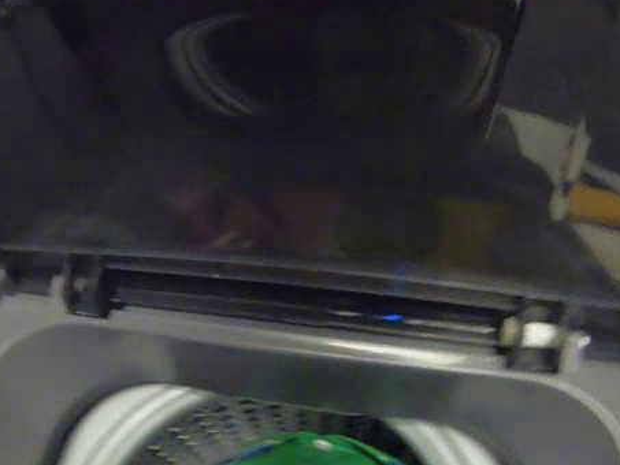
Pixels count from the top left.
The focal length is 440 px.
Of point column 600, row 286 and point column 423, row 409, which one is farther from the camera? Point column 423, row 409 sits farther back.
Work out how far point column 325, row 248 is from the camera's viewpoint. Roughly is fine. I'd estimate 21 centimetres.
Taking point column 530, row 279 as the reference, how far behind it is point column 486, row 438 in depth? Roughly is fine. The gap is 3 centimetres.
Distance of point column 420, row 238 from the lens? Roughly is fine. About 19 centimetres.
